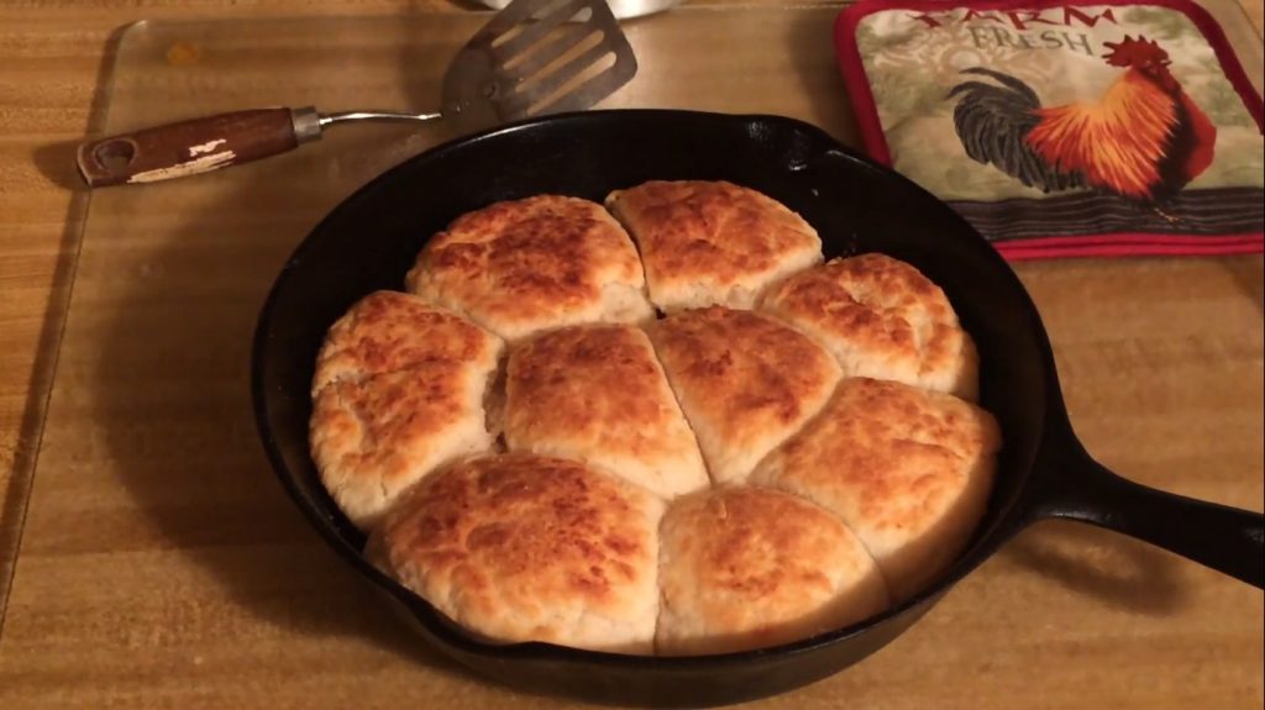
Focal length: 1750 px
[request] What's the overall length of the skillet rim? Tell me briefly.
[reply] About 26.1 cm, I think.
[request] Width of the spatula wooden handle near <194, 147> please. Tell me briefly.
[reply] Around 2.2 cm across.
[request] The golden brown biscuit near <531, 552>: how long? Answer in a sentence.
[reply] I'd put the golden brown biscuit near <531, 552> at 9.1 cm.
[request] Which is the far one, the spatula wooden handle near <194, 147> or the golden brown biscuit near <531, 552>? Answer in a sentence.
[reply] I think the spatula wooden handle.
[request] How long is the spatula wooden handle near <194, 147>, measured along its longest visible side? Answer in a sentence.
[reply] It comes to about 10.2 cm.
